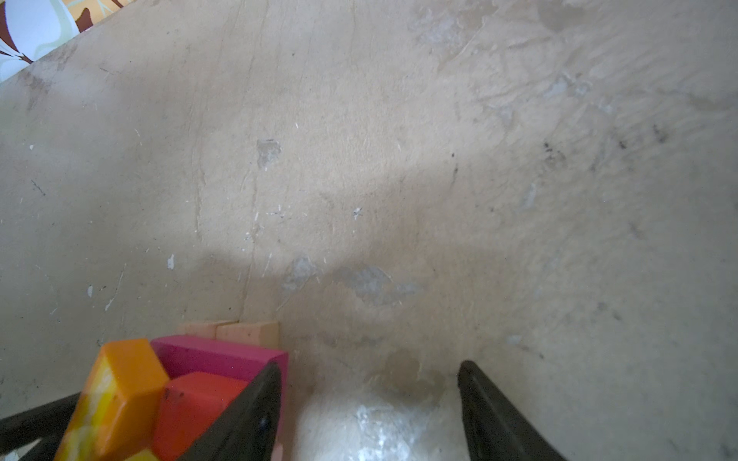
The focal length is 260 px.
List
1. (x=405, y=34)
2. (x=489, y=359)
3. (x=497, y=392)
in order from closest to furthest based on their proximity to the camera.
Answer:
(x=497, y=392)
(x=489, y=359)
(x=405, y=34)

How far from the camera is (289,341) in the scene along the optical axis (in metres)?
0.125

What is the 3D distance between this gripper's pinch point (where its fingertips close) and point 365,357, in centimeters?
1.9

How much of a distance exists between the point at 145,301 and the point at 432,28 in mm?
219

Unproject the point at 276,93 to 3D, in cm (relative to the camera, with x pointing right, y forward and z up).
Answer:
(-5.5, 15.7, 7.7)

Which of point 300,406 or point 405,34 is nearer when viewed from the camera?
point 300,406

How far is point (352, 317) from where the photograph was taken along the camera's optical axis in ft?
0.388

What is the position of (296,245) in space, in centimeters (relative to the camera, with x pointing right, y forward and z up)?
(-3.7, 13.3, -0.8)

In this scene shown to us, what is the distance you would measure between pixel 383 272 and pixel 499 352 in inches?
2.12

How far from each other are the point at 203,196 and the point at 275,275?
7.1 cm

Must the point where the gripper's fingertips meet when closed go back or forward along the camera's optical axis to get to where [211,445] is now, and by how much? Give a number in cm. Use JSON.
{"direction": "back", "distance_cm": 3.4}

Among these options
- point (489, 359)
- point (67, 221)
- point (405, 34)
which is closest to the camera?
point (489, 359)

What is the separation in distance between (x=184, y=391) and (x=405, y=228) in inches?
3.93

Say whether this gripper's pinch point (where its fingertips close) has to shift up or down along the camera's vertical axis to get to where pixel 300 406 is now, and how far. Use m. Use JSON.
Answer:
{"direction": "down", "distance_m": 0.025}

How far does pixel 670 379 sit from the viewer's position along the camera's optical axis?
8.4 cm

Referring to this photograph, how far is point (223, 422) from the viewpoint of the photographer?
0.067 metres

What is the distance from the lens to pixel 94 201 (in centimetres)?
18.9

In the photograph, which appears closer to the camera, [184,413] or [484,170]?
[184,413]

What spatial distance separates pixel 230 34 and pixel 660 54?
23.2 centimetres

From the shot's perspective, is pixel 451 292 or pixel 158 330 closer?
pixel 451 292

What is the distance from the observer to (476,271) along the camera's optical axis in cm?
10.7

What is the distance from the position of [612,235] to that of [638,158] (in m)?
0.030

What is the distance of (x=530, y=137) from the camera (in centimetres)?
11.0

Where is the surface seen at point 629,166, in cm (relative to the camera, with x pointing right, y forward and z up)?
(9.9, 9.8, 2.2)

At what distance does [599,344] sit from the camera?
0.299 feet

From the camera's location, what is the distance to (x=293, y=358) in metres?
0.123

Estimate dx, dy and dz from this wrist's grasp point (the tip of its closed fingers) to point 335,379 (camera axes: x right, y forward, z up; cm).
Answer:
(-1.4, 2.1, -1.2)
